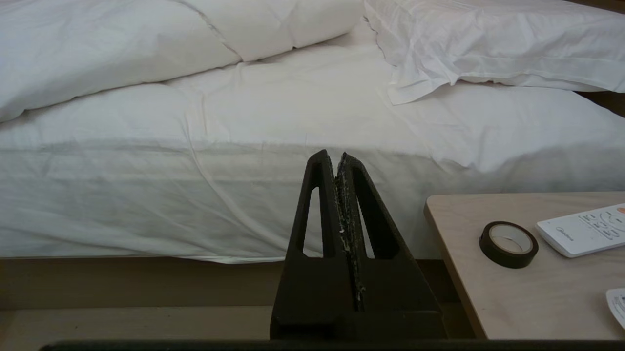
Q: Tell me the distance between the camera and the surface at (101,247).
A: Around 0.546 m
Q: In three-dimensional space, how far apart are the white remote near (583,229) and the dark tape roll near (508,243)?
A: Around 0.096 m
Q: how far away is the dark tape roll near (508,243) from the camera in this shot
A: Around 0.362 m
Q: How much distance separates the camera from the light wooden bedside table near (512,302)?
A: Around 0.312 m
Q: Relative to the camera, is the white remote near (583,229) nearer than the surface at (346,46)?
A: Yes
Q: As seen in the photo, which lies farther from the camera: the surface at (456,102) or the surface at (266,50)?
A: The surface at (266,50)
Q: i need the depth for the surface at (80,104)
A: Around 0.487 m
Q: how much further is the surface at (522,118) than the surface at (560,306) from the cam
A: Around 0.159 m
